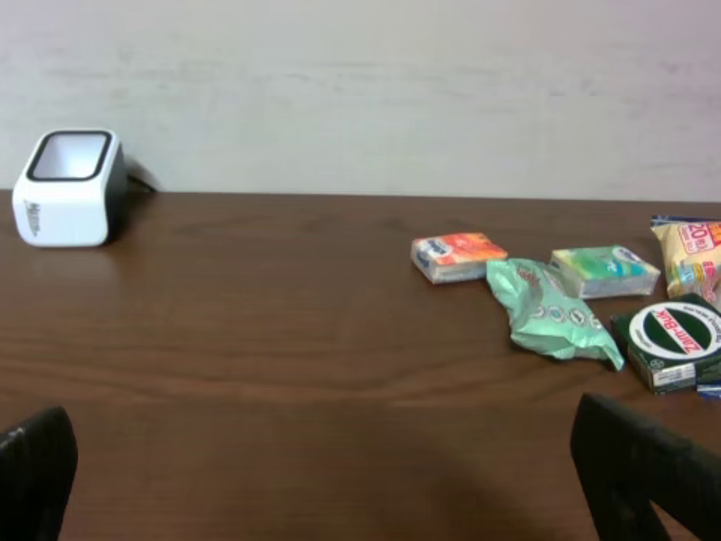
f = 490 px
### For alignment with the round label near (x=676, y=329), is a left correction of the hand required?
no

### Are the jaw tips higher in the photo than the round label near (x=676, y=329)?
no

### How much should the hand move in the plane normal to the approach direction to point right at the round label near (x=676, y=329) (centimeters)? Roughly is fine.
26 cm right and 11 cm down

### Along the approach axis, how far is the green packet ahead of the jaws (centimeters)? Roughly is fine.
roughly 23 cm

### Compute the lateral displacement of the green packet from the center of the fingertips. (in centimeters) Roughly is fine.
17 cm right

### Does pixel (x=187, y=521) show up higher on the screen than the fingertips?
no

